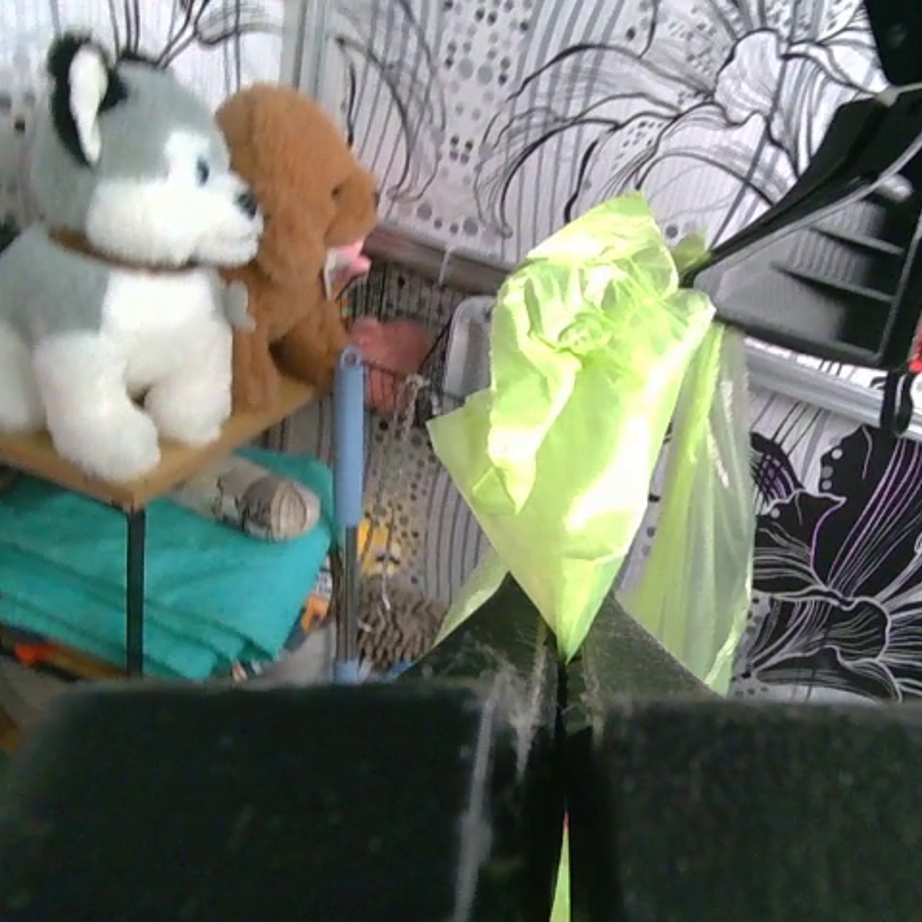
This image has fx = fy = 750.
1. What would the grey-and-white husky toy at pixel (x=102, y=312) measure tip to tip in cm? A rough figure will do.
23cm
2. I'd like the distance from the camera to the grey-and-white husky toy at pixel (x=102, y=312). Report lengths in cm. A rough figure will do.
42cm
